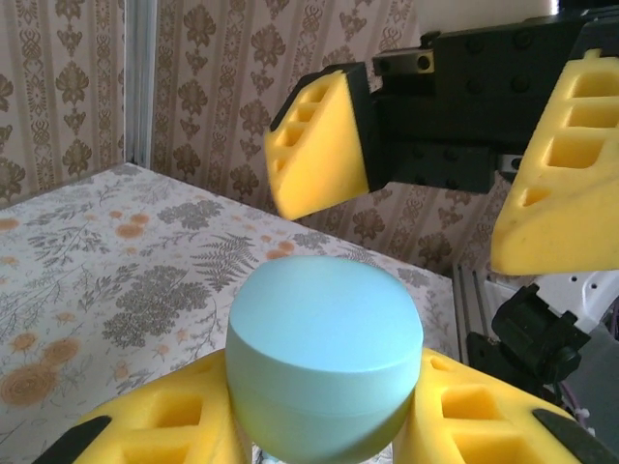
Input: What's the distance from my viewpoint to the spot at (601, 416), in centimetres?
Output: Its depth is about 50.4 cm.
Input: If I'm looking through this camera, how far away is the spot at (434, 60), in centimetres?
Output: Looks like 14.9 cm.
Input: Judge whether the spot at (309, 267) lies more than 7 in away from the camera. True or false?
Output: false
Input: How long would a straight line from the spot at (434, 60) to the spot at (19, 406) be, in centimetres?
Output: Close to 42.2 cm.
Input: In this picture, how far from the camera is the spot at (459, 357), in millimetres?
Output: Close to 531 mm.
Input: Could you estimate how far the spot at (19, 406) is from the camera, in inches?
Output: That's 13.0 in.
